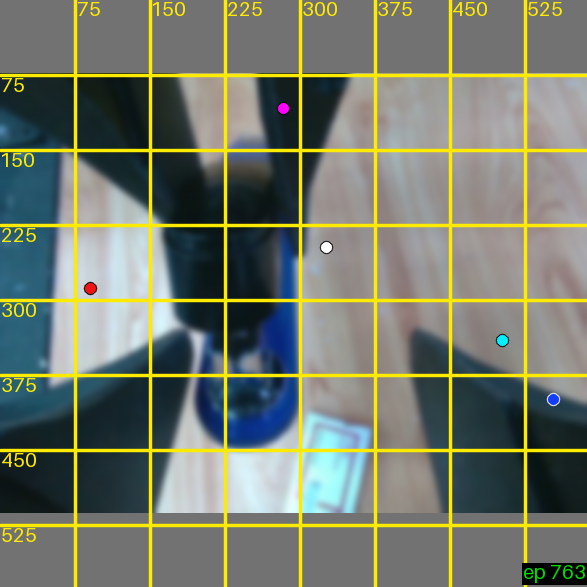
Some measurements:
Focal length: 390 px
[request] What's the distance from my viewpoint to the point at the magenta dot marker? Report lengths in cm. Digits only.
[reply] 7.8
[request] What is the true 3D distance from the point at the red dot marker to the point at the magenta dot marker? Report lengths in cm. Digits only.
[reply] 28.3
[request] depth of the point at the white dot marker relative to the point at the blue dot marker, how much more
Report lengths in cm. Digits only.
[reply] 19.5
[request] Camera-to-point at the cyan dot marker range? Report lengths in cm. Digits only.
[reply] 23.3
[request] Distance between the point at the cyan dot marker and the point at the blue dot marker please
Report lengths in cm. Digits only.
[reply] 17.0
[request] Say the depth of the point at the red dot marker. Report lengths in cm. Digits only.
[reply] 31.0
